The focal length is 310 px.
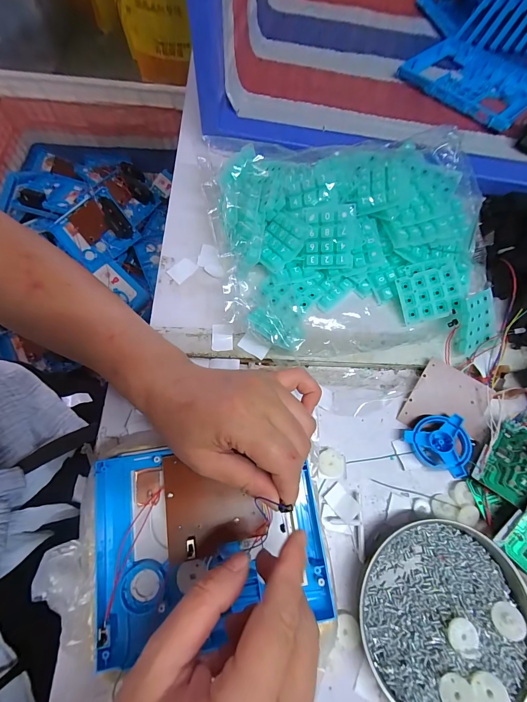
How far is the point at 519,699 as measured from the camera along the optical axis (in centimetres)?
22.7

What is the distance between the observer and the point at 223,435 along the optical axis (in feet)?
0.599

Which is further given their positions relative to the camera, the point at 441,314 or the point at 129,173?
the point at 129,173

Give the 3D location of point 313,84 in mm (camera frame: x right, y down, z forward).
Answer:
(66, -353, 413)

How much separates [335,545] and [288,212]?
0.320m

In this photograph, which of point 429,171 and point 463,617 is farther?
point 429,171

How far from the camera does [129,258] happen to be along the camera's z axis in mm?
823

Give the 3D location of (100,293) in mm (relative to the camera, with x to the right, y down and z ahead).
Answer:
(-136, -48, 260)

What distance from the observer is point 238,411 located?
18.4 centimetres

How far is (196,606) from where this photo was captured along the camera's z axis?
15.4cm

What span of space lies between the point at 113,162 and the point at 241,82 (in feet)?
2.403

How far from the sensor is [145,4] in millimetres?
1031

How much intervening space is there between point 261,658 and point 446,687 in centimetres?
20.8

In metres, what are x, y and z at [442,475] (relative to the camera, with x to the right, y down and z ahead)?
(0.170, 0.118, 0.296)

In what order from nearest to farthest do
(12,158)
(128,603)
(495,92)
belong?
(128,603)
(495,92)
(12,158)

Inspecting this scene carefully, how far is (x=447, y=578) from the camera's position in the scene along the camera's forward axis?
0.868 feet

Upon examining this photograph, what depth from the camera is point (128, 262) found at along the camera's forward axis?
829 mm

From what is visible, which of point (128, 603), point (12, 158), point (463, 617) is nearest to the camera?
point (128, 603)

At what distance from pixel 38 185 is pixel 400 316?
38.71 inches

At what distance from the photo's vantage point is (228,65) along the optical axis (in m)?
0.366

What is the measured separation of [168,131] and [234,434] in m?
0.988

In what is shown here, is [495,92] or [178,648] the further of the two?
[495,92]

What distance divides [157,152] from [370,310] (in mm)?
927
